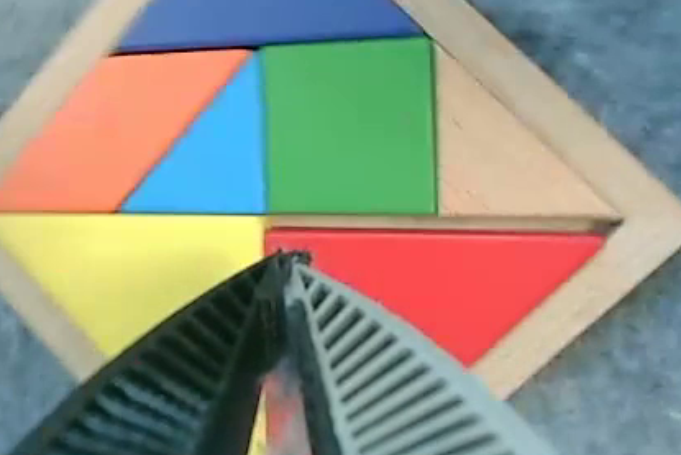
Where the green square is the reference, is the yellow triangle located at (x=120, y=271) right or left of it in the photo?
left
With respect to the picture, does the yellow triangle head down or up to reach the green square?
up
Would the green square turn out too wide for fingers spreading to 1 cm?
yes
